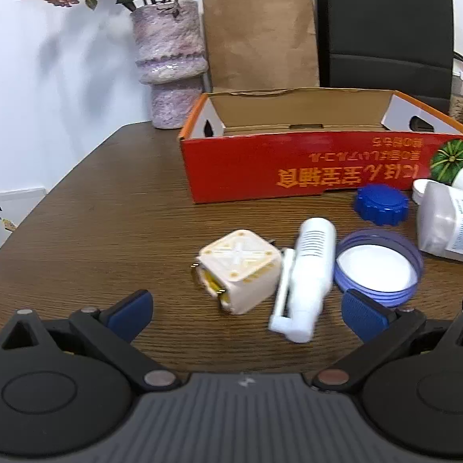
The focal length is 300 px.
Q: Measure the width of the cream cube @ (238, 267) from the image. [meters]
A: About 0.053 meters.
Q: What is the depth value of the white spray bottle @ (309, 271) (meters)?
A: About 0.182 meters.
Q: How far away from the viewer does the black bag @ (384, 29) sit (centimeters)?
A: About 40.4 centimeters.
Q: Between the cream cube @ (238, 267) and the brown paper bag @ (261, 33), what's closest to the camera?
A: The cream cube.
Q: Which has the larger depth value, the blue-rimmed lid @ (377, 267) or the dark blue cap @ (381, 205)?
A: The dark blue cap.
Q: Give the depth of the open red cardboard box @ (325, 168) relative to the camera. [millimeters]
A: About 281 millimeters.
